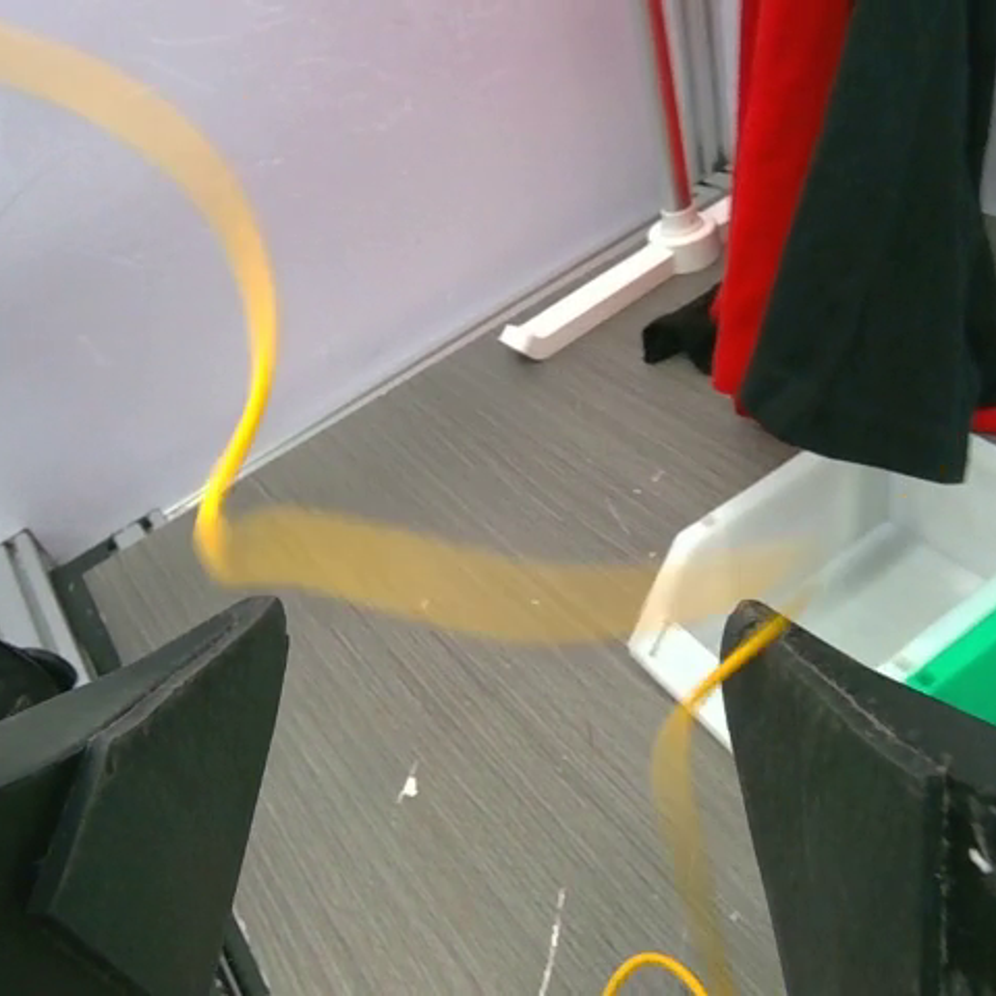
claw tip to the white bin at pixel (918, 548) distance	15 in.
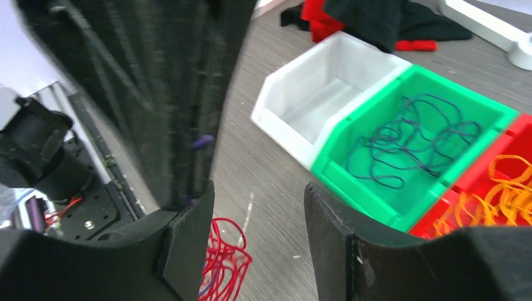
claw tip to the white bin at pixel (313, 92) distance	13 in.
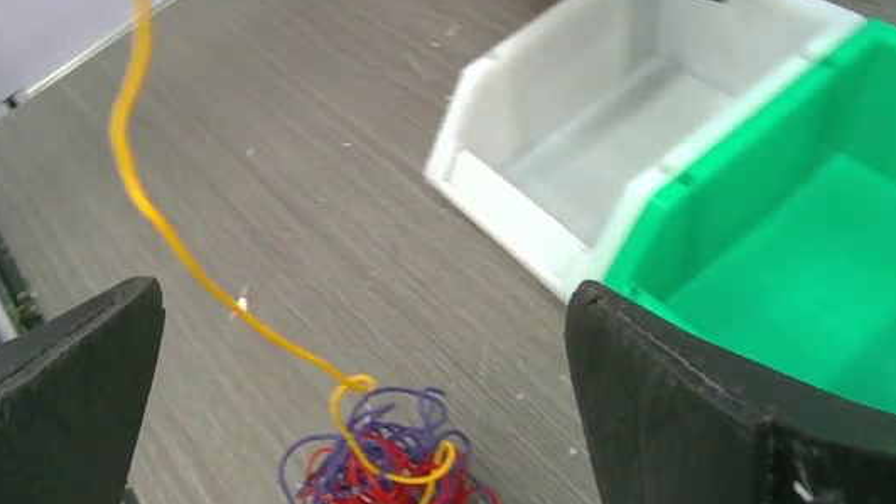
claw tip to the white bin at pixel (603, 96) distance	13 in.
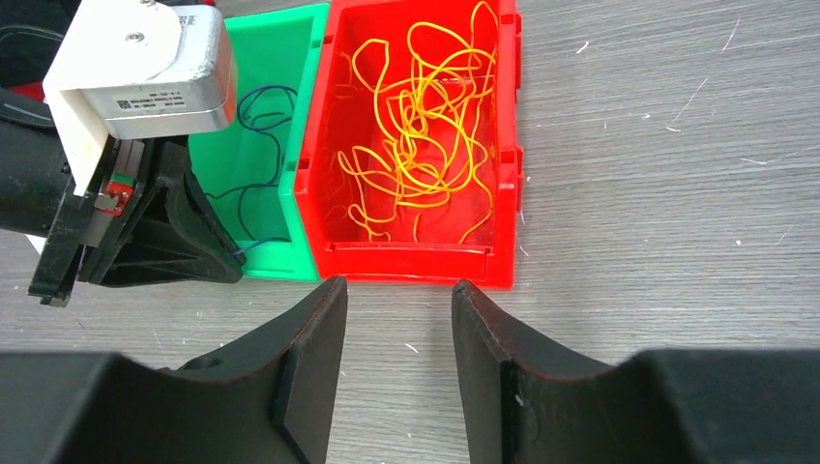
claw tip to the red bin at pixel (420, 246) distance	3 in.
